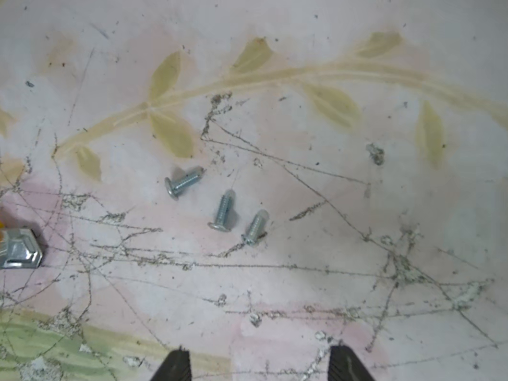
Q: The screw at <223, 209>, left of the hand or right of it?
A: left
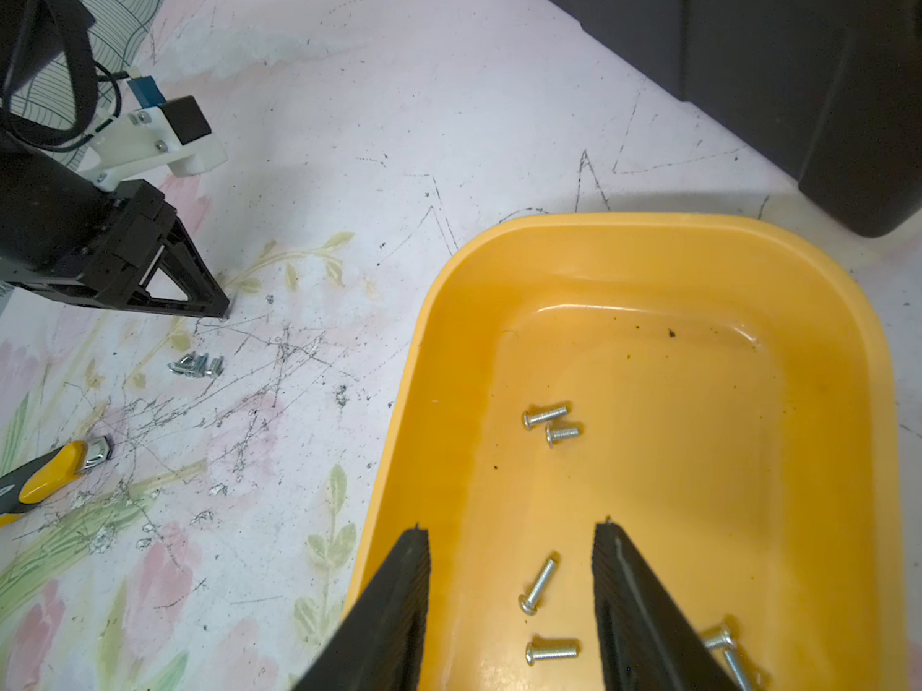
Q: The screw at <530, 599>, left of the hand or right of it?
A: right
